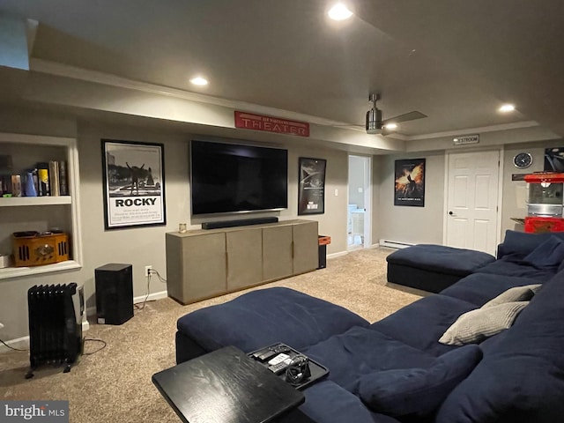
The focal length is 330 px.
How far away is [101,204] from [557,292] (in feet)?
12.3

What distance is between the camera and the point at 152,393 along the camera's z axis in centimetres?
212

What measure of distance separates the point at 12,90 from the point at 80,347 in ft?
6.29

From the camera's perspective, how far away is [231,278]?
158 inches

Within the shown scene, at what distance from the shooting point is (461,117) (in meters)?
4.47

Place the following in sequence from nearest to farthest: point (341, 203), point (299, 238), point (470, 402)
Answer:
1. point (470, 402)
2. point (299, 238)
3. point (341, 203)

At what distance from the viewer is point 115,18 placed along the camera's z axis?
1.79 meters

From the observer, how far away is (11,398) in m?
2.07

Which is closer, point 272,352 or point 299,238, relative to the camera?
point 272,352

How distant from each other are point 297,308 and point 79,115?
2579 mm

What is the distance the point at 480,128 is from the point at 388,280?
2.94m

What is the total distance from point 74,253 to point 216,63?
2.08 meters

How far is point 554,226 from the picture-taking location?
179 inches

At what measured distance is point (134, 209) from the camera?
368cm

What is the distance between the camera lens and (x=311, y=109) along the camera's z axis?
3986 millimetres

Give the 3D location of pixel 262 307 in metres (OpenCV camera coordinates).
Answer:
(-0.14, 0.66, 2.27)

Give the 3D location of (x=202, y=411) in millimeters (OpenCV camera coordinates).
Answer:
(-246, 617, 1018)

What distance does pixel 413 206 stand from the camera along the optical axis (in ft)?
21.3

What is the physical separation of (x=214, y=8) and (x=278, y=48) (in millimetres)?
598

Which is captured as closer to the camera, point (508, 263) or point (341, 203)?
point (508, 263)

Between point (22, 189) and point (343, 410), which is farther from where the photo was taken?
point (22, 189)

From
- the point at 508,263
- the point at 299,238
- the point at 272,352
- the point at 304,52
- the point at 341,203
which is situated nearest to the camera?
the point at 272,352

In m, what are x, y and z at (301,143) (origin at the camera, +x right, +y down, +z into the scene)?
(0.30, -1.03, 4.98)
